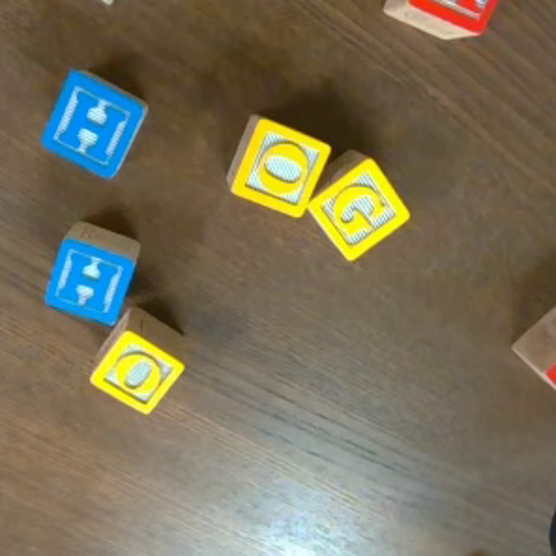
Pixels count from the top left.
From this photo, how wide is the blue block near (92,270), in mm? It measures about 30 millimeters.
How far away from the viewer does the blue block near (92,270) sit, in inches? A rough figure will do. It's about 10 inches away.
